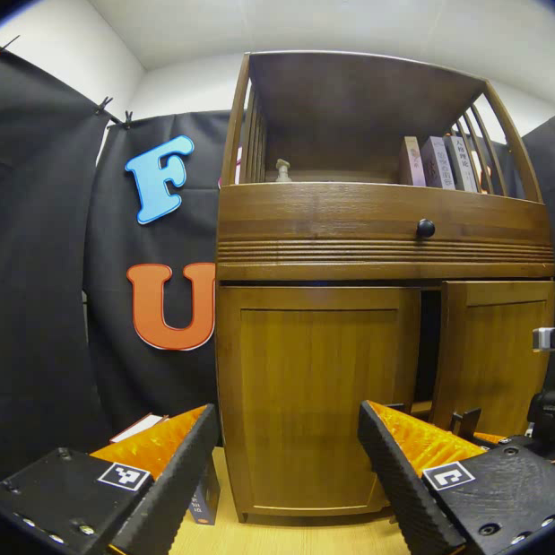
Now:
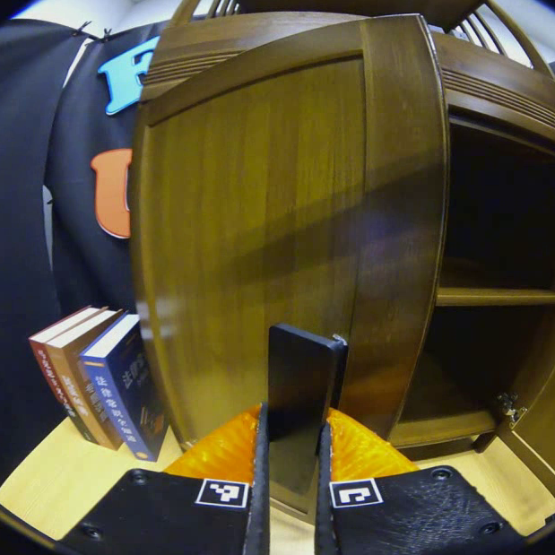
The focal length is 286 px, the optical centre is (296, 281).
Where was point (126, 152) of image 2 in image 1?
[163, 269]
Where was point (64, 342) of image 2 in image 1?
hidden
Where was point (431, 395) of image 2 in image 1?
hidden
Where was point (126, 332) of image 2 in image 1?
hidden
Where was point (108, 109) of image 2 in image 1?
[140, 218]
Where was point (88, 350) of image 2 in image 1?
hidden
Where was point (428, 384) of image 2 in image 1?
hidden
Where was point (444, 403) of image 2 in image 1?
hidden
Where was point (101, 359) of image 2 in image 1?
hidden
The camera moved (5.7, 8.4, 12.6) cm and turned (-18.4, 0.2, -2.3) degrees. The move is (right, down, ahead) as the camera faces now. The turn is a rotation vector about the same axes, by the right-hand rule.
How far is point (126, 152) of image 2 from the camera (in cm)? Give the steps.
In image 1: (163, 269)
Lens distortion: too large to triangulate
Depth ≈ 57.3 cm
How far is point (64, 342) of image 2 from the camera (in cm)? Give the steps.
In image 1: hidden, so can't triangulate
Depth ≈ 27.3 cm
